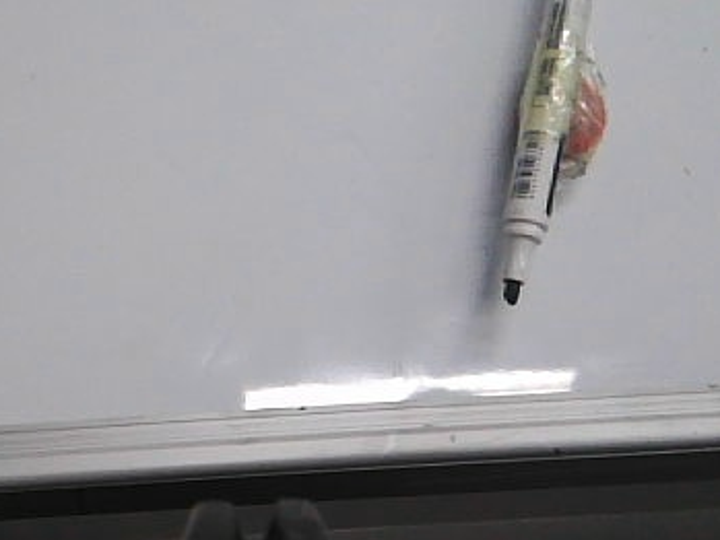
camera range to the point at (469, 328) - 34 centimeters
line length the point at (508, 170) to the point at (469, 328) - 6 centimeters
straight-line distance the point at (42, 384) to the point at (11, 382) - 1 centimeter
